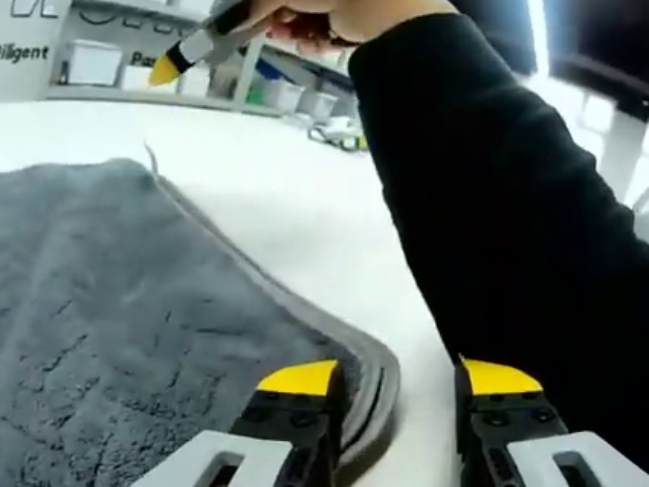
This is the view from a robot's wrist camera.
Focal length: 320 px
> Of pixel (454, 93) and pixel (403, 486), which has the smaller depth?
pixel (403, 486)
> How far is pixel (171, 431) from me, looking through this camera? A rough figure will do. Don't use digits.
nine centimetres
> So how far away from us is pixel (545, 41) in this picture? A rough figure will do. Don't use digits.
three hundred centimetres
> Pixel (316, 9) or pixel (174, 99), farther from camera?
pixel (174, 99)
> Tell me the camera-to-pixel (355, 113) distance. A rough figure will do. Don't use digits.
three hundred forty-seven centimetres
